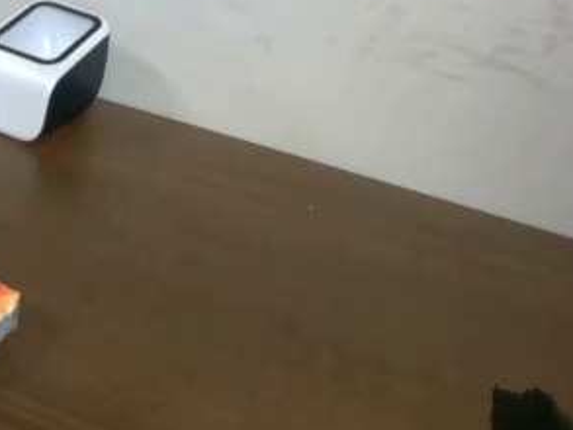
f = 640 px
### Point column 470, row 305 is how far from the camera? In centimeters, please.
48.8 cm

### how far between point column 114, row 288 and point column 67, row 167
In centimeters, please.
15.2 cm

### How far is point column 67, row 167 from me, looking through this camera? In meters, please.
0.486 m

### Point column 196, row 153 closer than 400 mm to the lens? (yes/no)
no

